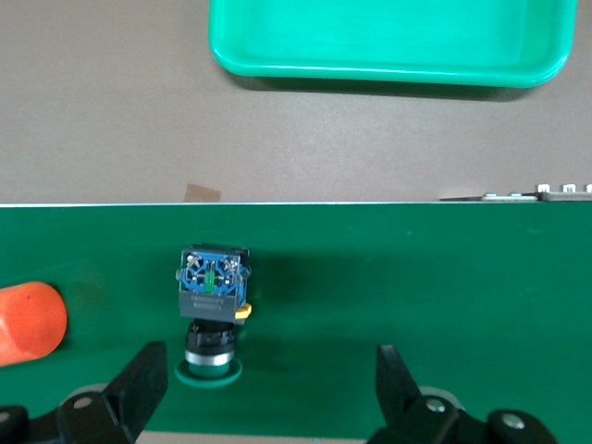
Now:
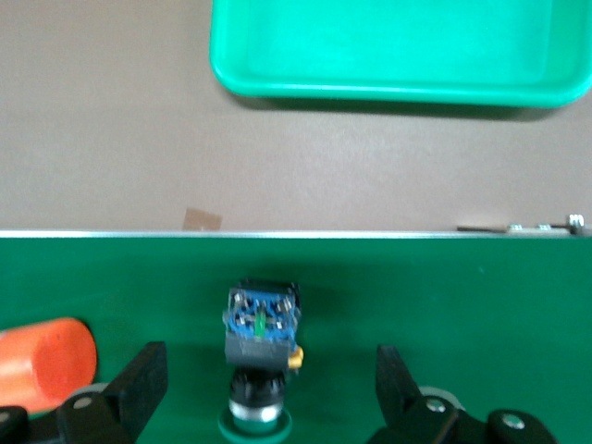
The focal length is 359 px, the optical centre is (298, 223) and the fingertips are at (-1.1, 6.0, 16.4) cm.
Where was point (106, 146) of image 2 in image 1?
[108, 125]
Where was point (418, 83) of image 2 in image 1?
[405, 65]
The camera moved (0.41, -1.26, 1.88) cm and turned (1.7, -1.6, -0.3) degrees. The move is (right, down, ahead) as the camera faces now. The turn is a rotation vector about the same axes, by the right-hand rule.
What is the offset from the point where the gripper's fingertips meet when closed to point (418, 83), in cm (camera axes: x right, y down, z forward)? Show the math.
In image 1: (405, 65)
Lens distortion: small
Without the rotation = (405, 65) rotated by (-1.7, 1.6, 0.3) degrees = (415, 77)
Parallax in y = 77 - 83 = -6 px, too small to triangulate
Estimated depth: about 24.7 cm
Right of the camera = (x - centre x) * depth / focal length = (418 - 298) * 24.7 / 359 = 8.3 cm
Down from the camera = (y - centre y) * depth / focal length = (83 - 223) * 24.7 / 359 = -9.6 cm
Offset = (right, down, depth) - fingertips = (8.3, -9.6, 24.7) - (-1.1, 6.0, 16.4) = (9.4, -15.6, 8.3) cm
If I closed now, would that point be between the fingertips? no
